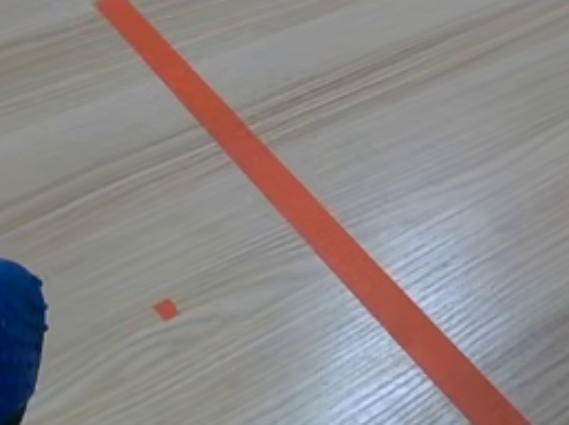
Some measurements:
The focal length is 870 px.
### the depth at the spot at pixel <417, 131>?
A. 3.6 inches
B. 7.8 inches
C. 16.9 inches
C

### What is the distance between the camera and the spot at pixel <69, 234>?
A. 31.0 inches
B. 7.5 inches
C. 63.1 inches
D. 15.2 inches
D

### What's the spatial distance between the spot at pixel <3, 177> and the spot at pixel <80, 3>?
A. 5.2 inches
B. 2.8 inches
A

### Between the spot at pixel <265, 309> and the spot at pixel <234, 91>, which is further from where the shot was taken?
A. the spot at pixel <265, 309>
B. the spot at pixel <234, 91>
B

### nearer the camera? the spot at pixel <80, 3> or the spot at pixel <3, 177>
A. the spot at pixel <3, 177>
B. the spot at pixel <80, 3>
A

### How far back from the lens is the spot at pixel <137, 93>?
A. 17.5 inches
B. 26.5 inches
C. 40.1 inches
A

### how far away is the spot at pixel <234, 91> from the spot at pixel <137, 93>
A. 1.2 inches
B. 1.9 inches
B

